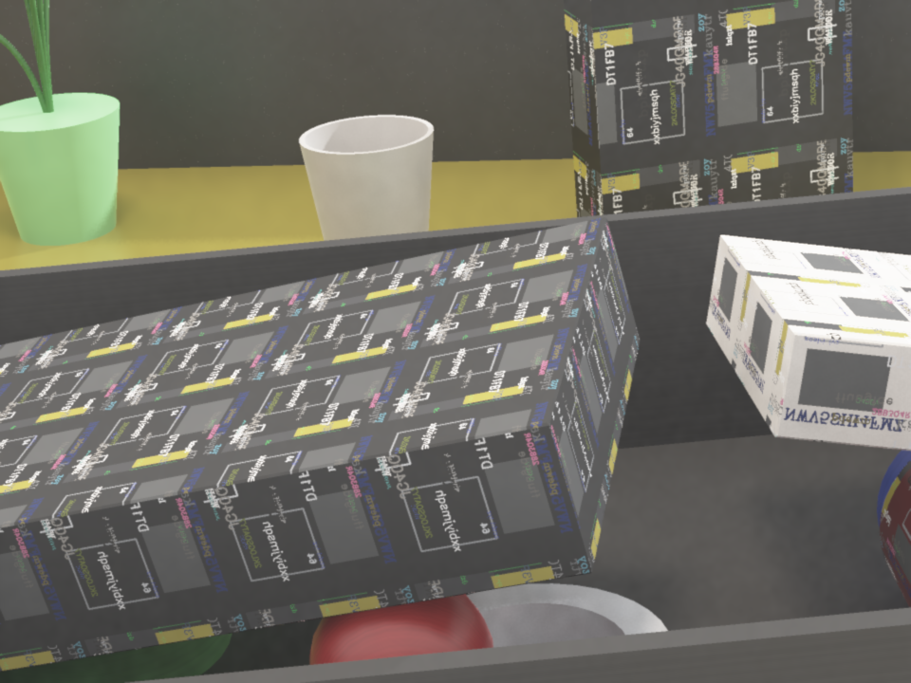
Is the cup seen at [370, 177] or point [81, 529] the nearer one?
Pretty sure it's point [81, 529].
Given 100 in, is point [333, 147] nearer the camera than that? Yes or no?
yes
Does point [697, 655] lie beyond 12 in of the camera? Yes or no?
yes
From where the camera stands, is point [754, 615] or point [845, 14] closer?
Pretty sure it's point [754, 615].
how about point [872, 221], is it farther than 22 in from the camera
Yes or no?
yes
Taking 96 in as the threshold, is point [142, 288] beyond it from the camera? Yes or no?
no
